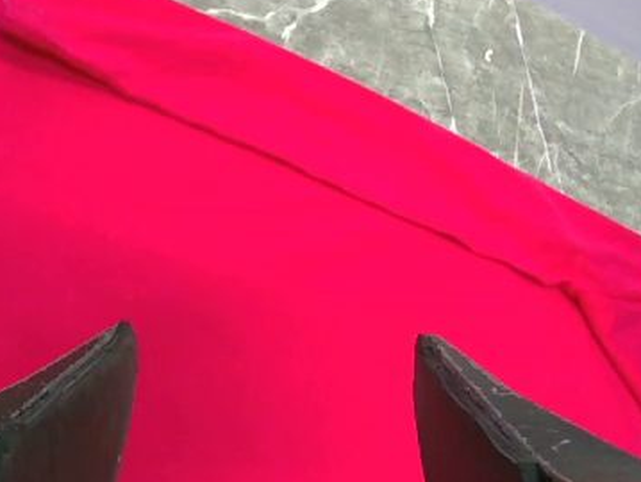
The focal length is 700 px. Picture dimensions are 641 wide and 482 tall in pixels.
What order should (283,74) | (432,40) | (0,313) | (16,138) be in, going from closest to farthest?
(0,313) → (16,138) → (283,74) → (432,40)

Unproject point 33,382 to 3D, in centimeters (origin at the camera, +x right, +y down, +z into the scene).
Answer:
(-4.6, 2.3, 10.9)

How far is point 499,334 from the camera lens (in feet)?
1.522

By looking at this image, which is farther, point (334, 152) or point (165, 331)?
point (334, 152)

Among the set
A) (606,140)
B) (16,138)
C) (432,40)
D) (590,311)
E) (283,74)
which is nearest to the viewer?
(16,138)

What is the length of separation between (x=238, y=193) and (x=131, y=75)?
0.283 feet

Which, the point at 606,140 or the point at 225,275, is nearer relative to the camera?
the point at 225,275

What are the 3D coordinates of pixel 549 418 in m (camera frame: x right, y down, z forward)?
(0.032, 0.025, 0.097)

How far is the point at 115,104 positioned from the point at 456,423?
314 millimetres

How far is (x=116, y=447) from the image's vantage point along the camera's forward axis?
0.440ft

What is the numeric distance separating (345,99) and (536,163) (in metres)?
0.184

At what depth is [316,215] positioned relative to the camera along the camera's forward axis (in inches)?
16.56

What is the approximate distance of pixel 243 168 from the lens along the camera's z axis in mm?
405

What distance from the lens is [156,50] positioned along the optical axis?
0.393m

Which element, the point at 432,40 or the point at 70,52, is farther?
the point at 432,40

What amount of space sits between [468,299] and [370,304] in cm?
7.9

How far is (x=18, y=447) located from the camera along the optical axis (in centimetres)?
8.8

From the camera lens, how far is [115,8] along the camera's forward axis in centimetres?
39.2

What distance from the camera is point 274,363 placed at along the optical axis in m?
0.371

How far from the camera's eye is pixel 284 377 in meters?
0.372

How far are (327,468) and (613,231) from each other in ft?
1.070

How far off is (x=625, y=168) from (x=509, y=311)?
0.230m

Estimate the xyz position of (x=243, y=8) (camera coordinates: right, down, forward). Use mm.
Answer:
(-50, -151, 456)
